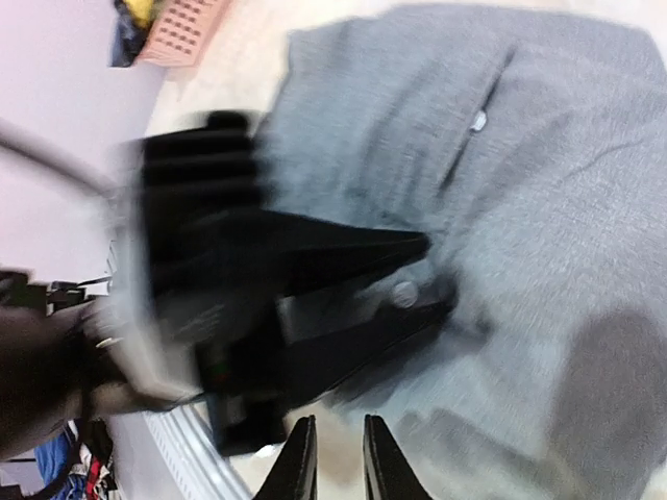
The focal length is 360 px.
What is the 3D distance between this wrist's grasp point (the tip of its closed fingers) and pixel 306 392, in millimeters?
18

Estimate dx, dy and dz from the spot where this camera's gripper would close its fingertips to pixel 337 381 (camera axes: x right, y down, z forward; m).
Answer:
(-0.001, -0.009, 0.018)

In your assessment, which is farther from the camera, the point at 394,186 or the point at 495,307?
the point at 394,186

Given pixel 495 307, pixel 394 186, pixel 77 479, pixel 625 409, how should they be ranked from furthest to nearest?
pixel 77 479 > pixel 394 186 > pixel 495 307 > pixel 625 409

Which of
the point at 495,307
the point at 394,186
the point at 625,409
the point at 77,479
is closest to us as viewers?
the point at 625,409

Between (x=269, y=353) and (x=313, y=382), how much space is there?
17 mm

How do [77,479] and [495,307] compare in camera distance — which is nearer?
[495,307]

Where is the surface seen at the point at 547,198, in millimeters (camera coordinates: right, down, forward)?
(81, -19, 119)

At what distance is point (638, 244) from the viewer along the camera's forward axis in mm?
93

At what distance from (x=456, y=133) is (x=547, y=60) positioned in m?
0.06

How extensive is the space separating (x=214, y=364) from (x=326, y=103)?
15.9cm

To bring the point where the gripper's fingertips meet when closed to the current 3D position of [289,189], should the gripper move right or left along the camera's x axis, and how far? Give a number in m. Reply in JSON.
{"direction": "left", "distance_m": 0.030}

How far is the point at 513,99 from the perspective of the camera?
0.13 metres

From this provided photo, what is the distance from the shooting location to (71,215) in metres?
0.56

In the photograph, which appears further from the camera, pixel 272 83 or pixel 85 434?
pixel 85 434

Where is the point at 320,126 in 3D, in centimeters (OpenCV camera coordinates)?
(-0.9, -7.2, 20.2)

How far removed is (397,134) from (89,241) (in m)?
0.70

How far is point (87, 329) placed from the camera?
11.8 cm

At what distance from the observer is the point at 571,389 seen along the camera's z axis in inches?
4.02

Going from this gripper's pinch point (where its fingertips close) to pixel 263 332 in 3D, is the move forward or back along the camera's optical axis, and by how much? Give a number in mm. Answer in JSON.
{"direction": "forward", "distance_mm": 20}

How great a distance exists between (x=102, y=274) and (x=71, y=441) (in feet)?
1.23

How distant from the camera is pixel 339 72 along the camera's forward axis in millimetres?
198

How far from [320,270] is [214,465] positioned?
26.2 centimetres

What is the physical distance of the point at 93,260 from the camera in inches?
25.05

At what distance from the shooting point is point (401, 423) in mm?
151

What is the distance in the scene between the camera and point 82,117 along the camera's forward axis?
0.51 m

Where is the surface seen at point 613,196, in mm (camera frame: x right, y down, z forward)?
(101, -19, 101)
